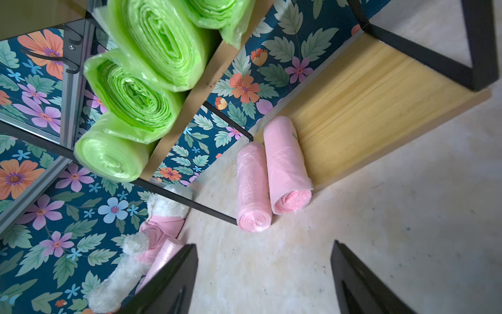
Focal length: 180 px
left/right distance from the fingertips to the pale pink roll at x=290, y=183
Right 32 mm

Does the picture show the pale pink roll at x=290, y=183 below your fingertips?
No

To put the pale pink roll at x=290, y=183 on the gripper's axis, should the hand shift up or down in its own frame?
Down

